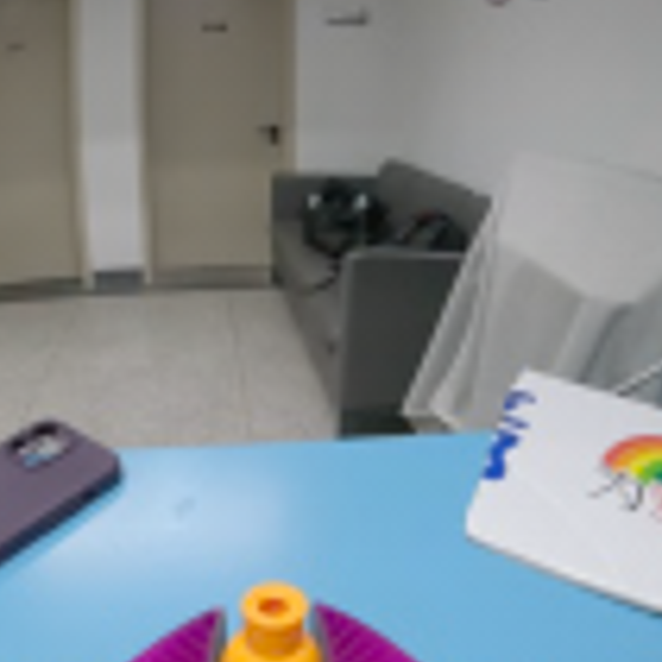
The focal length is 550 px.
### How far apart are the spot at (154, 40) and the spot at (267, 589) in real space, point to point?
Around 3.50 metres.

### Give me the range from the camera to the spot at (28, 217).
The spot at (28, 217) sits about 3.12 metres away.

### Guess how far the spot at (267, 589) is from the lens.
The camera is 0.14 metres from the spot at (267, 589).

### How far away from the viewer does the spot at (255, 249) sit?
It's about 3.55 metres away.

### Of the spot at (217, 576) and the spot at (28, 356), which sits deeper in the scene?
Farther: the spot at (28, 356)

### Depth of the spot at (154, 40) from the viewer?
Roughly 2.92 metres from the viewpoint.

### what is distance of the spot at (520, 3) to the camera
I'd say 1.92 metres.

